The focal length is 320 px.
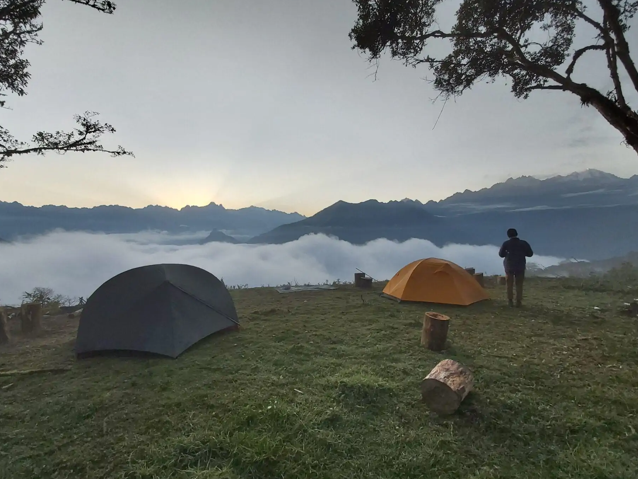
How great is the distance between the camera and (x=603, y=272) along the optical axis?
15.5 m

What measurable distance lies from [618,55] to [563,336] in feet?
19.3

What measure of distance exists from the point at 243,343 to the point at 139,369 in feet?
6.64

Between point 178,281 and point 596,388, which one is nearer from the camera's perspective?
point 596,388

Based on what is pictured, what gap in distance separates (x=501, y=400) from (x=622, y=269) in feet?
52.0

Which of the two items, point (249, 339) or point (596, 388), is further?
point (249, 339)

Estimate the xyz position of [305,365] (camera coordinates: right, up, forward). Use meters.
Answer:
(-0.25, -2.22, 5.54)

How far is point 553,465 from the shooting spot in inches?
131

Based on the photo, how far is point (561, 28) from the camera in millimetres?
8385

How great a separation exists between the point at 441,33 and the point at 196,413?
9645 mm

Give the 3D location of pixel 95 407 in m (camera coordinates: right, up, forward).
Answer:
(-3.17, -2.37, 4.27)

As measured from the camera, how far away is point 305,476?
3080mm

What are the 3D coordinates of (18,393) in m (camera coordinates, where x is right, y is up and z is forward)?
(-4.83, -2.47, 4.78)

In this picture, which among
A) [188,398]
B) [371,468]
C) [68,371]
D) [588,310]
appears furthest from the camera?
[588,310]

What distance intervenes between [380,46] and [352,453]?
887 cm

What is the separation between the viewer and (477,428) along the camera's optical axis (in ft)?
12.8

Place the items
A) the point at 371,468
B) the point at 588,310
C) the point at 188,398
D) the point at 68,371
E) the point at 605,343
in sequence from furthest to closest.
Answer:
the point at 588,310
the point at 605,343
the point at 68,371
the point at 188,398
the point at 371,468

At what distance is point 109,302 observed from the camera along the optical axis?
6329 millimetres

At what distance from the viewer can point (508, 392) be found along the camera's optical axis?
466 cm

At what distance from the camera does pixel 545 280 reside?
13.8m

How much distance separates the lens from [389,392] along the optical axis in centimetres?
456

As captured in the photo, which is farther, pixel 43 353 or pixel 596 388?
pixel 43 353

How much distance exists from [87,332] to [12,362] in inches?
62.6
